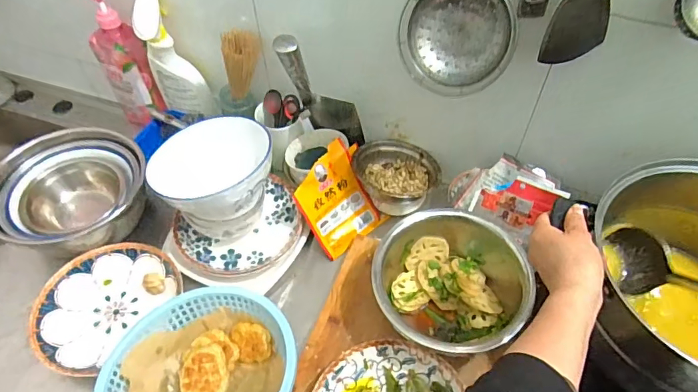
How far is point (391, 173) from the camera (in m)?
0.77
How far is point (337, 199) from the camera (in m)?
0.75
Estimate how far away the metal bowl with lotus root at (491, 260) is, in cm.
67.9
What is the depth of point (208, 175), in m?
0.65
